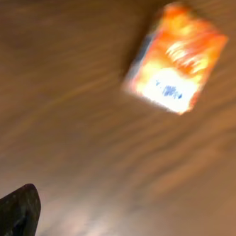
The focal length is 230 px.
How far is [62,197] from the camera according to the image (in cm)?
19.6

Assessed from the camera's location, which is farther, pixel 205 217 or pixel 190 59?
pixel 205 217

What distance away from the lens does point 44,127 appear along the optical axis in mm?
187

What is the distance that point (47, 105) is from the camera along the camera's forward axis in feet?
0.609

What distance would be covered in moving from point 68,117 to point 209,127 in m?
0.134

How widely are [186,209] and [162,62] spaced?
0.485 feet

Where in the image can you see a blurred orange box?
[174,58]

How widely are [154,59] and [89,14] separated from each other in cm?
6.3

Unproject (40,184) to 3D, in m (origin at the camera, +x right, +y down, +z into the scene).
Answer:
(-0.060, 0.053, 0.192)

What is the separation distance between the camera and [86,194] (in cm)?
20.0

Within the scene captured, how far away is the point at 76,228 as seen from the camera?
0.202 metres

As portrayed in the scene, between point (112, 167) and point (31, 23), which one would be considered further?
point (112, 167)

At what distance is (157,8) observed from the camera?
0.641 ft

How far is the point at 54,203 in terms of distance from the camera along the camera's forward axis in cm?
19.6

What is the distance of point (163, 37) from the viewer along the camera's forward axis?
0.557 ft

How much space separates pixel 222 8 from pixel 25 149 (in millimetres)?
215

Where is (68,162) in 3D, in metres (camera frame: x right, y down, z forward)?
(-0.039, 0.036, 0.194)

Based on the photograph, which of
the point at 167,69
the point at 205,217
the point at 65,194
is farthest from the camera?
the point at 205,217
